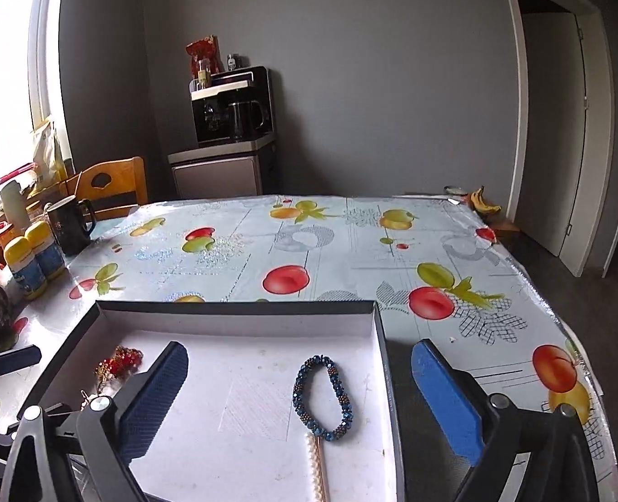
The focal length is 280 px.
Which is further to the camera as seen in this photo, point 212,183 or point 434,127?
point 434,127

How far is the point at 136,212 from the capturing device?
0.605 meters

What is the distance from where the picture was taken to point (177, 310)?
0.237 metres

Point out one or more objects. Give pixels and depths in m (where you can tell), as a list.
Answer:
- black mug (69, 224): 0.426 m
- fruit-print cloth (346, 251): 0.374 m
- wooden chair (114, 188): 0.684 m
- blue beaded bracelet (323, 399)
- coffee machine (232, 106): 1.088 m
- pearl hair pin (319, 479): 0.129 m

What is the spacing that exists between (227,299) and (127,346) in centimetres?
12.6

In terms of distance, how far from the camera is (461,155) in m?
1.202

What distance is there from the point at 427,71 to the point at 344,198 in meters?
1.011

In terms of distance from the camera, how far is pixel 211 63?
107.2 centimetres

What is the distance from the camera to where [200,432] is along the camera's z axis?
0.521ft

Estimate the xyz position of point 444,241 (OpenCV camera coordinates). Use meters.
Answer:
(0.203, -0.016, 0.384)

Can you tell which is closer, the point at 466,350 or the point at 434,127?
the point at 466,350

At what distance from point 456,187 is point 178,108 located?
152.3 cm

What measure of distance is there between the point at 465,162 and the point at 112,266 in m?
1.479

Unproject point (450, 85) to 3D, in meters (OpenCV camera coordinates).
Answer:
(0.680, -0.798, 1.041)

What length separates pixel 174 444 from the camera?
148mm

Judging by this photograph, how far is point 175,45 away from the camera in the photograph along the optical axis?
106.4cm

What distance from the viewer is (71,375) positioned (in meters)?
0.179

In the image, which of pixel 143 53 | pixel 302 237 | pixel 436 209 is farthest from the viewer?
pixel 143 53
